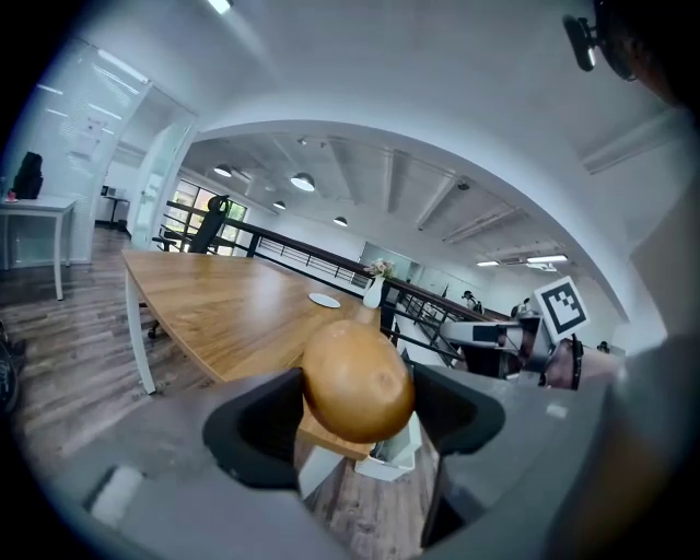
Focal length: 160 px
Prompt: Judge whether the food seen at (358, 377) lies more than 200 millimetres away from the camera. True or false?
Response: false

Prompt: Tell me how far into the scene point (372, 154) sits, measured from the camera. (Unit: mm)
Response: 3274 millimetres

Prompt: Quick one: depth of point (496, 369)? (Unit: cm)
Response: 17.6 centimetres

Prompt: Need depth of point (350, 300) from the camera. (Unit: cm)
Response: 101.6 centimetres

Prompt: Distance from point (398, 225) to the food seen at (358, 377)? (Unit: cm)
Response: 630.5 centimetres

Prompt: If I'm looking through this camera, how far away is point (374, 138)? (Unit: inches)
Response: 49.0 inches

